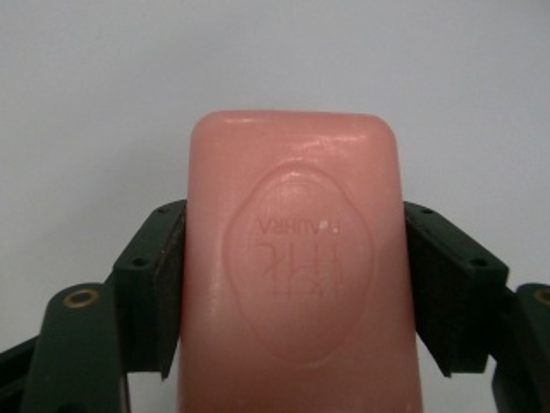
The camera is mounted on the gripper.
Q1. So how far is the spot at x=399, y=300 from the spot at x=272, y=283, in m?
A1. Roughly 0.028 m.

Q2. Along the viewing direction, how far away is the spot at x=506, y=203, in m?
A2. That's 0.176 m.

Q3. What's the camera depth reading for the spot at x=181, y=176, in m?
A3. It's 0.165 m away.

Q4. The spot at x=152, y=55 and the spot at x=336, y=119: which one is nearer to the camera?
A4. The spot at x=336, y=119.

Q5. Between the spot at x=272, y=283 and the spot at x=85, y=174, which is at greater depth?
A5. The spot at x=85, y=174 is further.

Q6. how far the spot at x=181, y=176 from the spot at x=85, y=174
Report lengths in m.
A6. 0.043 m or so.

